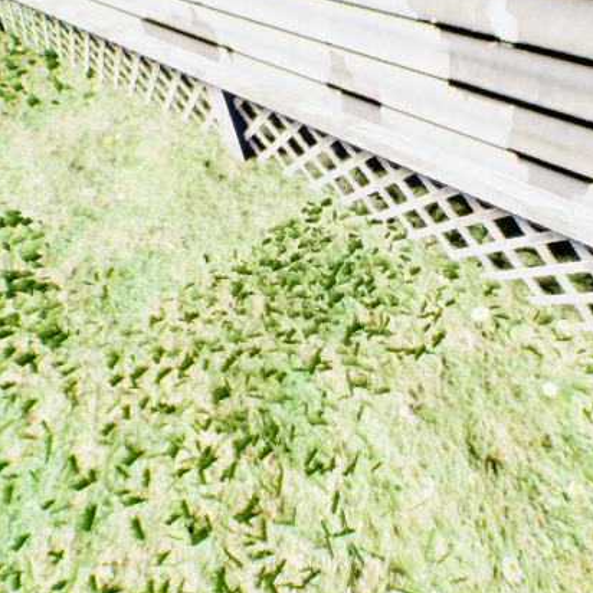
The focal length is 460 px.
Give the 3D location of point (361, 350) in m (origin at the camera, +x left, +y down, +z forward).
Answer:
(-0.39, 0.29, 2.66)

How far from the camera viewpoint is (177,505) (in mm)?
2443

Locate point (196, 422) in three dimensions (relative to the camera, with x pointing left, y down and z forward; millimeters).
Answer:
(504, 636, 2580)

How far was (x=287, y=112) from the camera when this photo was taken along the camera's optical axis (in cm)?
274

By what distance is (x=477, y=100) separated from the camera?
1860mm

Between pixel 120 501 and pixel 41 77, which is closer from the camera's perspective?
pixel 120 501

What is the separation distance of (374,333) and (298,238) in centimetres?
96

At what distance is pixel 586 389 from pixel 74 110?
5.21 m

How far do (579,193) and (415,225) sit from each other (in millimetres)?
1346

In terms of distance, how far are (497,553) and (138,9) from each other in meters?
4.05

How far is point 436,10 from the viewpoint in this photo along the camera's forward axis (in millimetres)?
1692

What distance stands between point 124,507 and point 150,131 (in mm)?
3268

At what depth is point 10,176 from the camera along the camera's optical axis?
4309 millimetres

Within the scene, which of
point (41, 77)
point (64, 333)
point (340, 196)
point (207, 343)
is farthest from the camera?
point (41, 77)

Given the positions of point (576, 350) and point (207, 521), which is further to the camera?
point (576, 350)

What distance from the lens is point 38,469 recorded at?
274 centimetres

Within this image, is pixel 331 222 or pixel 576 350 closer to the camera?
pixel 576 350

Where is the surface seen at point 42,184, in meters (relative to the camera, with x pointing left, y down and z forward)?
(2.18, -1.00, 4.16)

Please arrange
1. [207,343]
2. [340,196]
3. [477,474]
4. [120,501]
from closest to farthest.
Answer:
1. [477,474]
2. [120,501]
3. [207,343]
4. [340,196]

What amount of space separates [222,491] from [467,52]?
231cm

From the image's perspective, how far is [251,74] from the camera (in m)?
2.91

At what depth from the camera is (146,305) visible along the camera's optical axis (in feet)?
10.4

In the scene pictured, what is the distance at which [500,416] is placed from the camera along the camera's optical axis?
2383 millimetres
